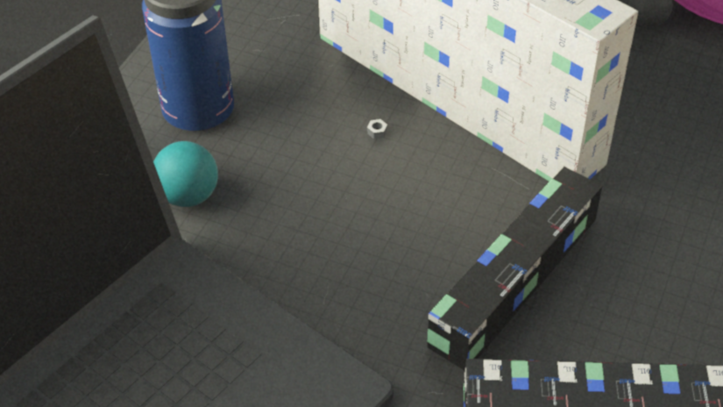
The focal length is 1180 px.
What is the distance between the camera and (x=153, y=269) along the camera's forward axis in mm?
968

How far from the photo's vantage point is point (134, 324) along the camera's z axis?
3.051ft

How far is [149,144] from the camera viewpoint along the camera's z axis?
1083mm

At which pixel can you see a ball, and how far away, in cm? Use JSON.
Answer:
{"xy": [187, 173], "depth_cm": 99.0}

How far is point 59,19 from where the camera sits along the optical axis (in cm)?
239.8

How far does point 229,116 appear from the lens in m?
1.107

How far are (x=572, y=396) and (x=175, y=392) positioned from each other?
0.967ft

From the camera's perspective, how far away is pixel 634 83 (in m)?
1.131

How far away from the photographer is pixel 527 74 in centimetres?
98.6

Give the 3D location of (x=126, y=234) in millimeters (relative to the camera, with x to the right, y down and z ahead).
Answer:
(-188, 25, 943)

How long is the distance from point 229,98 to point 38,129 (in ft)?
0.880

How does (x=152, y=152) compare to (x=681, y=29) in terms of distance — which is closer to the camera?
(x=152, y=152)

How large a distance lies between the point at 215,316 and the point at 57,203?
0.153 meters

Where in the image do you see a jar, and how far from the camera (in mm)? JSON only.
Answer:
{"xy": [189, 54], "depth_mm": 1018}

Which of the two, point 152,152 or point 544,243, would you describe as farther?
point 152,152

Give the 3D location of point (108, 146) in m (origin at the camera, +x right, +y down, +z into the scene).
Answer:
(-0.193, -0.043, 0.900)

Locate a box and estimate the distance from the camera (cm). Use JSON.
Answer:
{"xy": [498, 60], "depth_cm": 100.3}

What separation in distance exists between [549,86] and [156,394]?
0.402m

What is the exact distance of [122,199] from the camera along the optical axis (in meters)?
0.927

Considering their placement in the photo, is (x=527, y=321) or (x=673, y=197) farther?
(x=673, y=197)
